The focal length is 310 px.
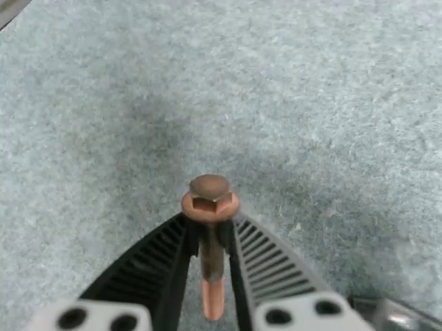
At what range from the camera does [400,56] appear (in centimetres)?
32.1

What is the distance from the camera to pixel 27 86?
1.156 feet

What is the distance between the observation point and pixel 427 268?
0.248 m

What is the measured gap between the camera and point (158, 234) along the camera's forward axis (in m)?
0.111

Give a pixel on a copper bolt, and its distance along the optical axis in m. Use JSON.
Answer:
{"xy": [211, 199], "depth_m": 0.115}

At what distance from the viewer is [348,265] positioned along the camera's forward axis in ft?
0.836

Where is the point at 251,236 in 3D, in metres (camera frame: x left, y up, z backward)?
(-0.011, -0.025, -0.109)

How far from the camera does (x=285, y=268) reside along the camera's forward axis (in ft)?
0.304

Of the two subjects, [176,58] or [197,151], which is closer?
[197,151]

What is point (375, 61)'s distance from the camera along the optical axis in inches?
12.68

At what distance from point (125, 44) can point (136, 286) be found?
13.24 inches

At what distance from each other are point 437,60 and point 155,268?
0.354m

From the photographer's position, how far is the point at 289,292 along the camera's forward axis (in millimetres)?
82

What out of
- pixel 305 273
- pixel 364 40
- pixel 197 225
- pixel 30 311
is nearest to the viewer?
pixel 305 273

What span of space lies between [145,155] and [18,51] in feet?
0.725

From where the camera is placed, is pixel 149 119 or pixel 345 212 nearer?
pixel 345 212

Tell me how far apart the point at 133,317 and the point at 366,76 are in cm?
32.1

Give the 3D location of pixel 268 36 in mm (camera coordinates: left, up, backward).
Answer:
(-52, 143, -347)
